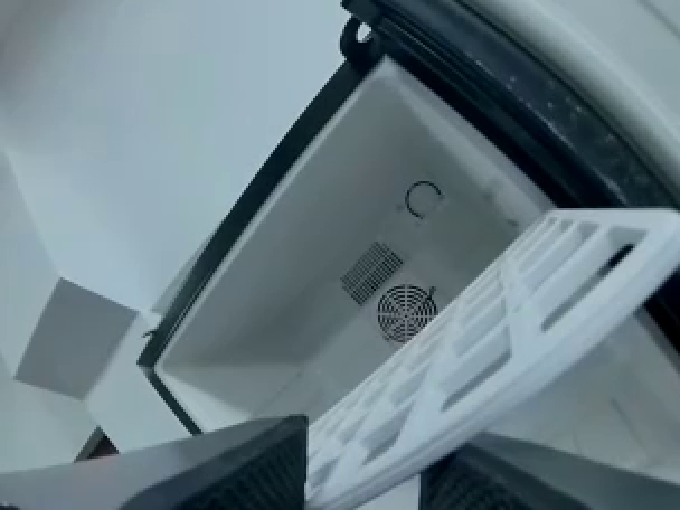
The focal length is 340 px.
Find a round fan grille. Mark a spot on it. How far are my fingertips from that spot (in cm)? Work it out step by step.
Where the fingertips would meet: pixel (337, 422), depth ≈ 10.7 cm
Round fan grille: pixel (405, 309), depth ≈ 42.9 cm
Forward = object depth − fingertip depth = 42.9 − 10.7 = 32.2 cm
Right of the fingertips ≈ 6.8 cm
Down from the fingertips ≈ 0.6 cm
Distance = √(forward² + right² + down²) = √(32.2² + 6.8² + 0.6²) = 32.9 cm
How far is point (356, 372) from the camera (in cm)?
47.1
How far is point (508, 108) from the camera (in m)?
0.15
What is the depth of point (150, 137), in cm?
76.2
